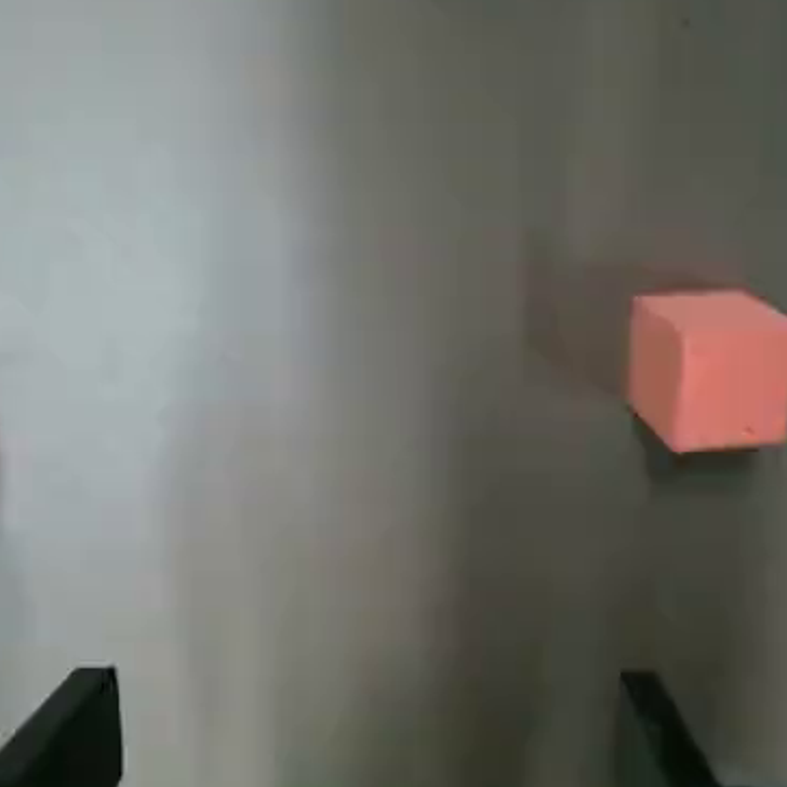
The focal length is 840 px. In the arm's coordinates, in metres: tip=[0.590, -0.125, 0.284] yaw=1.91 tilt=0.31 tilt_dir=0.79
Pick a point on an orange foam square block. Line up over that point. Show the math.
Orange foam square block: pixel (712, 355)
Where the gripper would land: (328, 288)
Offset right in the picture ≈ 0.176 m
Offset up in the picture ≈ -0.024 m
Picture right, in the arm's axes = (cos(yaw), sin(yaw)) = (cos(1.91), sin(1.91)) = (-0.333, 0.943)
Picture up, in the arm's axes = (-sin(yaw), cos(yaw)) = (-0.943, -0.333)
Move = offset right × picture right + offset up × picture up = 0.176 × (-0.333, 0.943) + (-0.024) × (-0.943, -0.333) = (-0.036, 0.174) m
Target = tip + move = (0.590, -0.125) + (-0.036, 0.174) = (0.554, 0.049) m
Length of the move = √((-0.036)² + 0.174²) = 0.178 m
Lined up already (within 0.02 m)? 0.178 ≥ 0.02, so no
